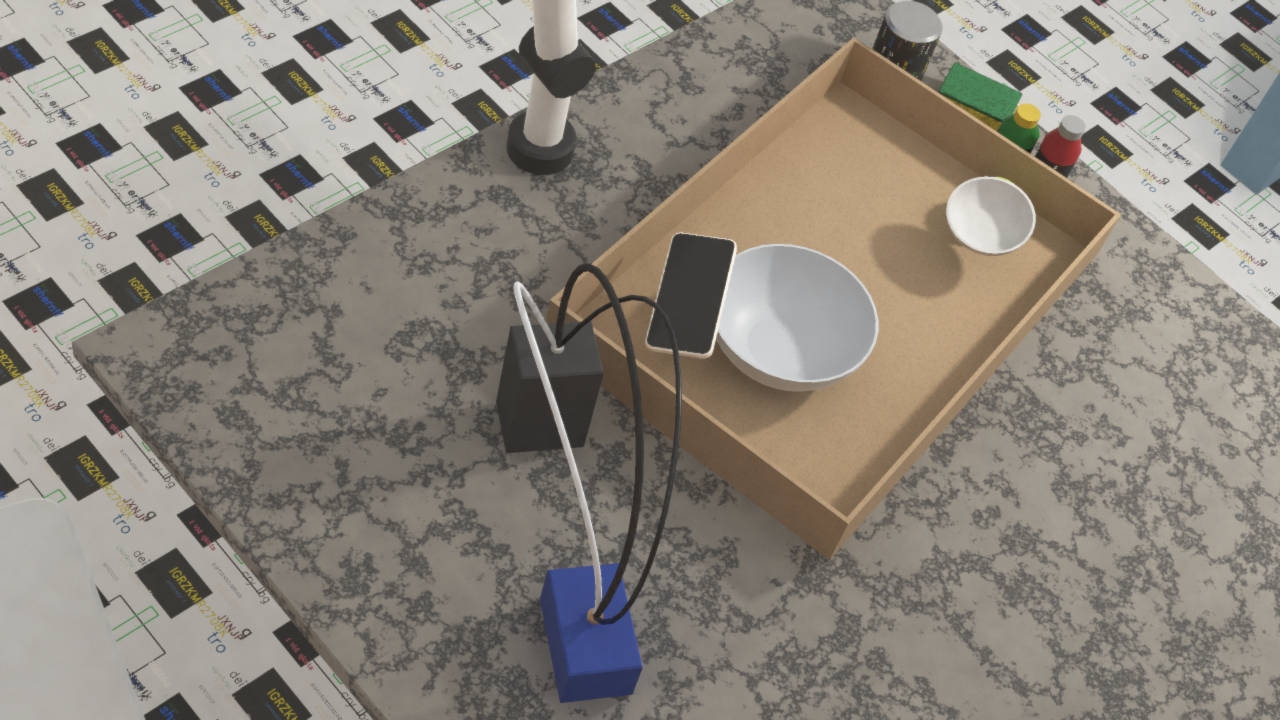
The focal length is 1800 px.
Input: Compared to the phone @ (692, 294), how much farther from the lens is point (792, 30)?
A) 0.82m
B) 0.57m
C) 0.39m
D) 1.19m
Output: C
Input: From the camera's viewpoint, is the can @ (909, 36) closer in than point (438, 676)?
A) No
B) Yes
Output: A
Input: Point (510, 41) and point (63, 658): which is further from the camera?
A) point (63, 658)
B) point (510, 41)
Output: B
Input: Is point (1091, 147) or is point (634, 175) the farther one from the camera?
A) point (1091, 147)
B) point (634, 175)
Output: A
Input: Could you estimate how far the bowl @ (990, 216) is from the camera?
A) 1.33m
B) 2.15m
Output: B
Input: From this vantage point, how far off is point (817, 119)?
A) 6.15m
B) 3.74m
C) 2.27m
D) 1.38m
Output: C
